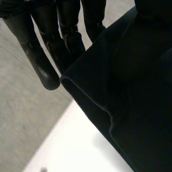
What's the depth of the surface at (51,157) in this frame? About 435 mm.
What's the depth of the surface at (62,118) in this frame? About 589 mm.
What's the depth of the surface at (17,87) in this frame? About 556 mm.
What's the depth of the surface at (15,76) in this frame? About 554 mm.
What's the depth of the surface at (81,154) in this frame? About 320 mm.
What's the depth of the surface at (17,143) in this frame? About 547 mm.
